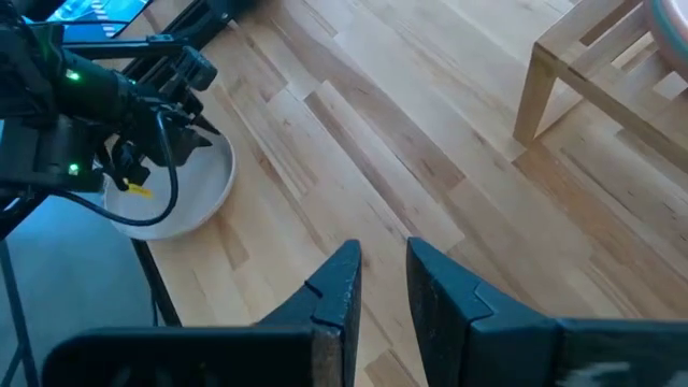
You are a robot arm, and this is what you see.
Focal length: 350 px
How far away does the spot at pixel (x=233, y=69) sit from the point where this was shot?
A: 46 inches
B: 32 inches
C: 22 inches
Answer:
C
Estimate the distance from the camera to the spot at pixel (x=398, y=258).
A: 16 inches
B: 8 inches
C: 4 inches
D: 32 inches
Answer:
A
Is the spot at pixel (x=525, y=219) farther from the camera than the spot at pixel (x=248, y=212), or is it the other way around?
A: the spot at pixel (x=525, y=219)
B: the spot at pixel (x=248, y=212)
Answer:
B
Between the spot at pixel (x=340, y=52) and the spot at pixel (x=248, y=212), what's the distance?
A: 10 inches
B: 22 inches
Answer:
A
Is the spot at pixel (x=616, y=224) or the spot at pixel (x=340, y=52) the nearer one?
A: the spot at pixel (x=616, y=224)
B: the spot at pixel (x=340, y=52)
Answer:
A
